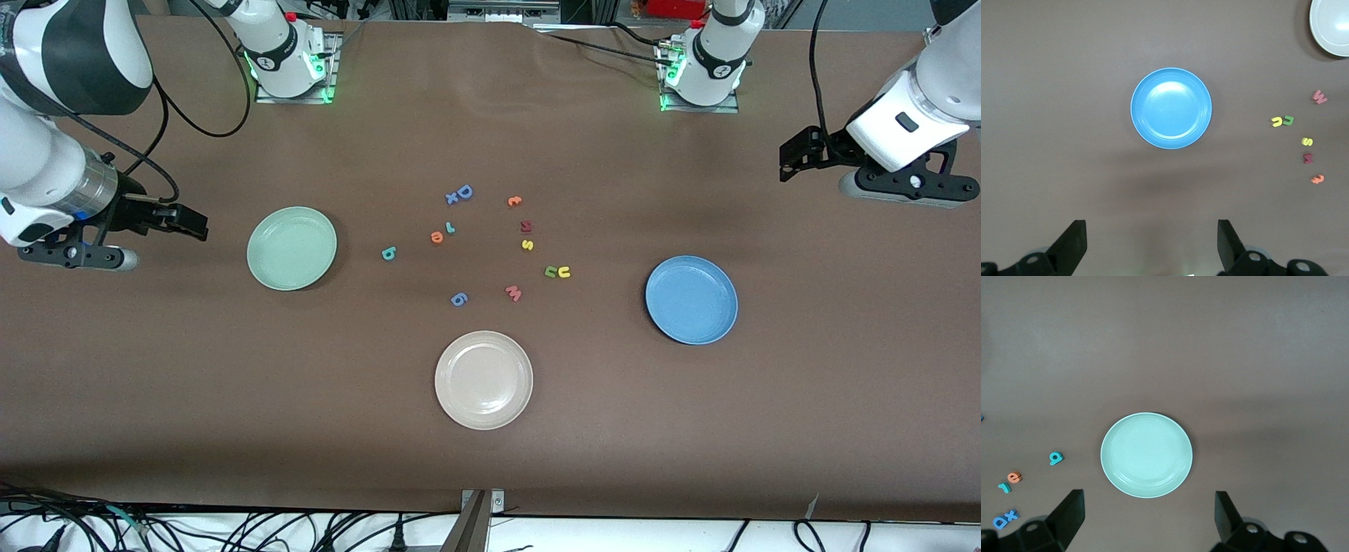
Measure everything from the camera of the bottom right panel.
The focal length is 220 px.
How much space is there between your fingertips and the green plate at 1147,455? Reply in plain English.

It's 0.341 m.

